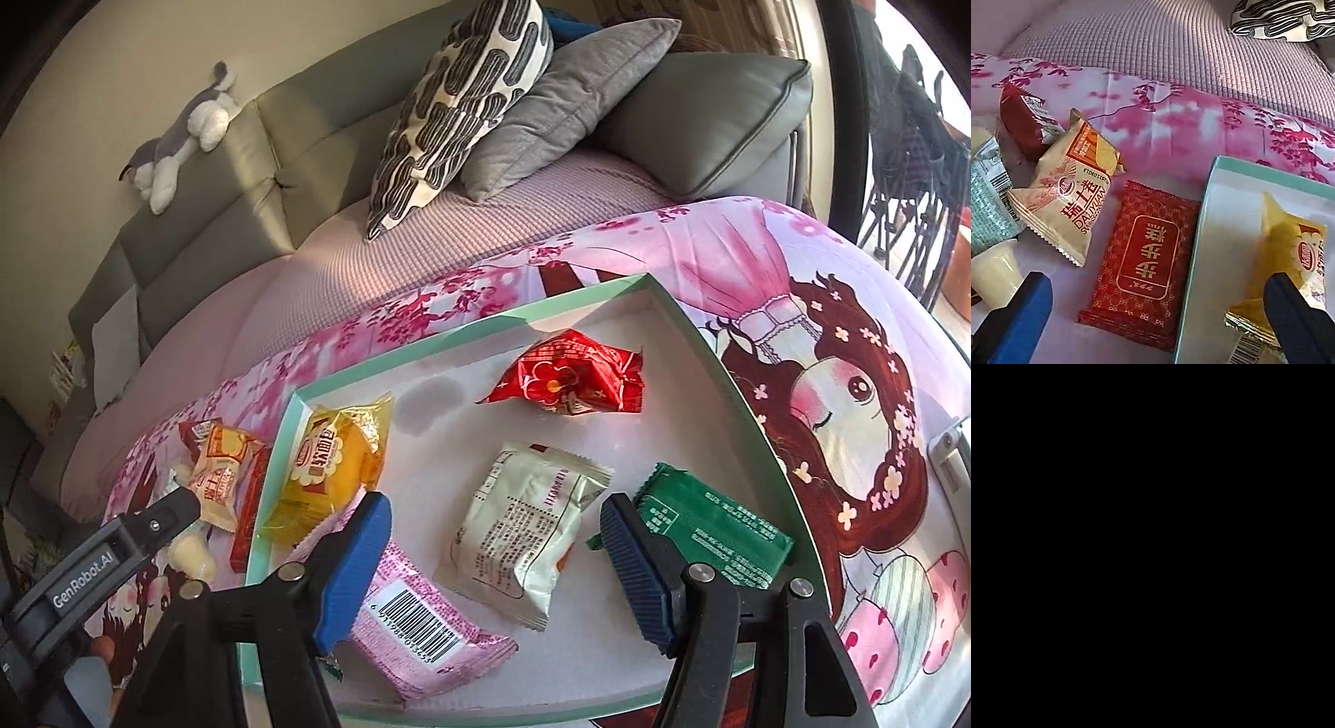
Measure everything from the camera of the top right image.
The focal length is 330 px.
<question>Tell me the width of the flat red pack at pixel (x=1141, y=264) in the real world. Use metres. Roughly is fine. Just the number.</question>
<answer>0.05</answer>
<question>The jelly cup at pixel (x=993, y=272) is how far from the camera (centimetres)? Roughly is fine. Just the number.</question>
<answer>16</answer>
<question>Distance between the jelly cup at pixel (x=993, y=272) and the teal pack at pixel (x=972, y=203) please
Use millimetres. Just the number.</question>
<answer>48</answer>
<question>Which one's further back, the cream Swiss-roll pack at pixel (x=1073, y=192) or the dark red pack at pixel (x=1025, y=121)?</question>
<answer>dark red pack</answer>
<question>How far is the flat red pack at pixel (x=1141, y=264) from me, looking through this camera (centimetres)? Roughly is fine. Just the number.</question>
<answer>20</answer>
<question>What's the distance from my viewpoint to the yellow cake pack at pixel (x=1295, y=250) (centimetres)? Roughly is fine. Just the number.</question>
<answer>18</answer>
